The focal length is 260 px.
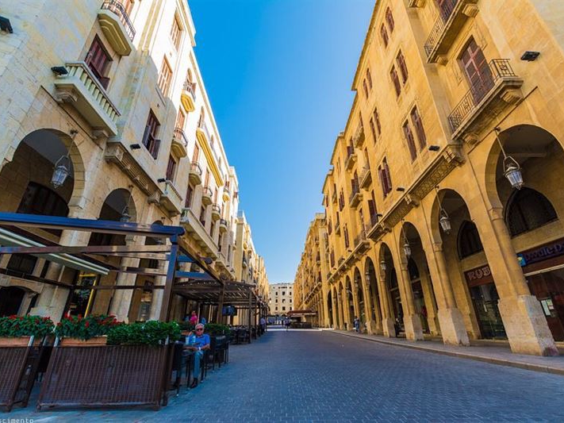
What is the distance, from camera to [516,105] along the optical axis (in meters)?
8.54

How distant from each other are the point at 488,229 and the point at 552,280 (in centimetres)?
442

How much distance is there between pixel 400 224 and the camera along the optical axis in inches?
656

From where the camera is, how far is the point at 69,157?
9.32 m

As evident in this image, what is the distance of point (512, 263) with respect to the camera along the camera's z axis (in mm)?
8731

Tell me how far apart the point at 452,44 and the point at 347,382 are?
14.9 meters

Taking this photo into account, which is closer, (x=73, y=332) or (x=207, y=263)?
(x=73, y=332)

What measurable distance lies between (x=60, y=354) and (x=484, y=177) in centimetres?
1308

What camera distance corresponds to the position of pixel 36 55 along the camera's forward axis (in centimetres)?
728

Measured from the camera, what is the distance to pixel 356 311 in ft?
86.2

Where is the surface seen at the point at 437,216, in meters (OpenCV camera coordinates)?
(7.86, 0.24, 13.21)

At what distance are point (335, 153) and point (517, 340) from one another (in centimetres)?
2947

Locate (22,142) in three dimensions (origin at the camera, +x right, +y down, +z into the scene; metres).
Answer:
(-9.75, -2.59, 9.70)

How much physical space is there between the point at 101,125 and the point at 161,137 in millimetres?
5249

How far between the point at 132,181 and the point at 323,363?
423 inches

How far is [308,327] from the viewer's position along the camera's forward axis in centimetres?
4530

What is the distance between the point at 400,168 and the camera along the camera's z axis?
16.5 metres

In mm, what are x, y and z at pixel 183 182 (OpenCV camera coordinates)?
(-6758, -1954, 17775)

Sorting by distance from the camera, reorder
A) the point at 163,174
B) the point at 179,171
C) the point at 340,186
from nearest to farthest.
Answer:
the point at 163,174 → the point at 179,171 → the point at 340,186

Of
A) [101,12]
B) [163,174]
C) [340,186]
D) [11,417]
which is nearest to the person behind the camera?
[11,417]

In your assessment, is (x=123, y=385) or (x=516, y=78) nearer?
(x=123, y=385)

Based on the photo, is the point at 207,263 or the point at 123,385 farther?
the point at 207,263

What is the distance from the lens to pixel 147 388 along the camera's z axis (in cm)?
438
